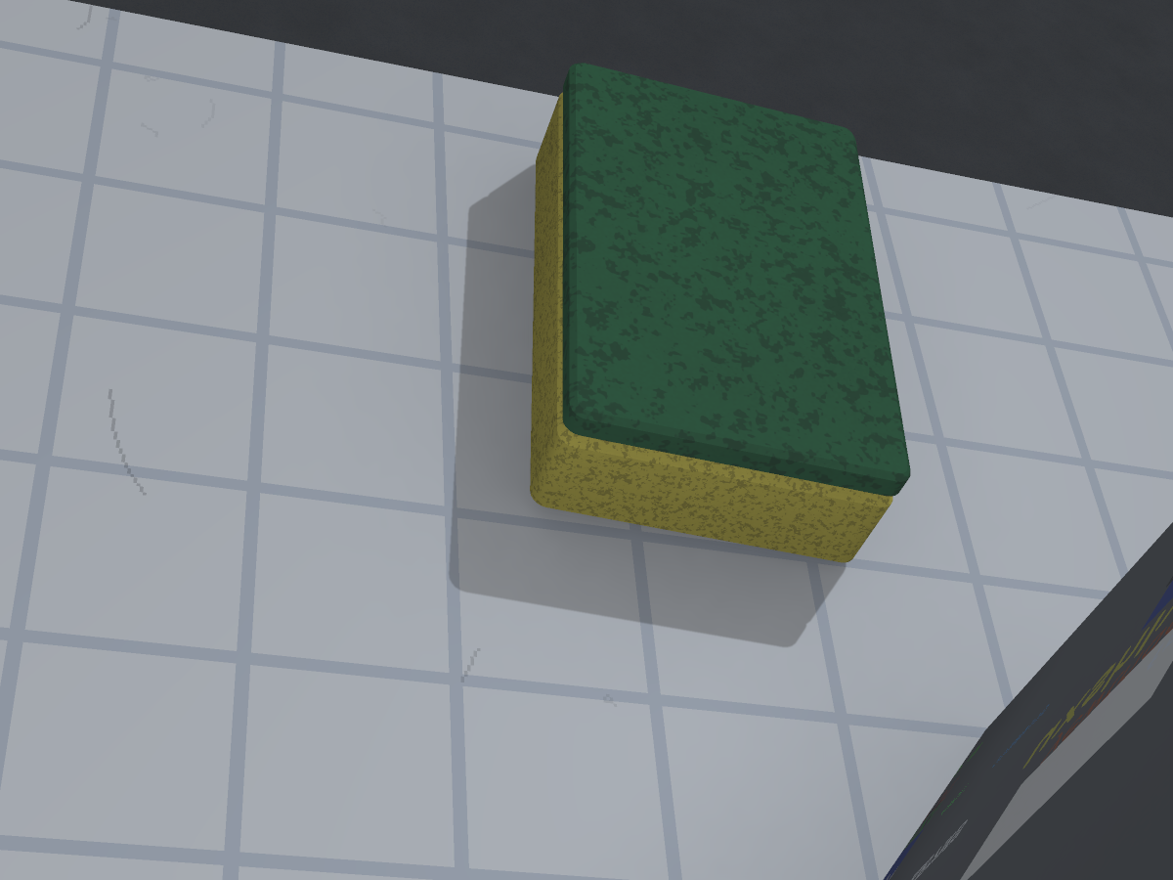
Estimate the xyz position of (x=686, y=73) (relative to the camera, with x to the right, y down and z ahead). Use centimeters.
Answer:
(8.4, -30.8, 148.5)

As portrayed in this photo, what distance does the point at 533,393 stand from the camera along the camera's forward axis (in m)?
0.312

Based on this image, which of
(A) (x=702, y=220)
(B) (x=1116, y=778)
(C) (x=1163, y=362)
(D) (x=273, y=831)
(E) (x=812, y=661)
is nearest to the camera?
(B) (x=1116, y=778)

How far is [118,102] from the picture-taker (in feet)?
1.089

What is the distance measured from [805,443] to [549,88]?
1.162 meters

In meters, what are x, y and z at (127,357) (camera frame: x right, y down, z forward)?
(-0.076, -0.014, 0.293)

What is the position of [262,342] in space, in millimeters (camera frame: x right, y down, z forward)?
(-56, -17, 304)

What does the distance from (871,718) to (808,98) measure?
1278 millimetres

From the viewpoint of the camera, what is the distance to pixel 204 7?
1.351 meters

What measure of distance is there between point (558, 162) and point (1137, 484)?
131mm

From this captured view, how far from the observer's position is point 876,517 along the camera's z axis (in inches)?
11.81

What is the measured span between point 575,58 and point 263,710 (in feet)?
4.085

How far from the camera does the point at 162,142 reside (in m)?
0.329

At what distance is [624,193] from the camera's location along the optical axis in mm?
318

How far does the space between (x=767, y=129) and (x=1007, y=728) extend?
0.135 metres

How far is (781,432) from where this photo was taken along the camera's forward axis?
11.43 inches

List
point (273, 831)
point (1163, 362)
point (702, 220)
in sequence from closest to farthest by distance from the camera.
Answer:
1. point (273, 831)
2. point (702, 220)
3. point (1163, 362)

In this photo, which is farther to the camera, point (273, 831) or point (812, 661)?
point (812, 661)

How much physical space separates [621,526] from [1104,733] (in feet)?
0.474

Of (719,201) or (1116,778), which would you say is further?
(719,201)

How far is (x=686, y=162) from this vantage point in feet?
1.078

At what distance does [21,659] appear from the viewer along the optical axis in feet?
0.828

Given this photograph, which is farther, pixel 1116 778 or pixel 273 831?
pixel 273 831
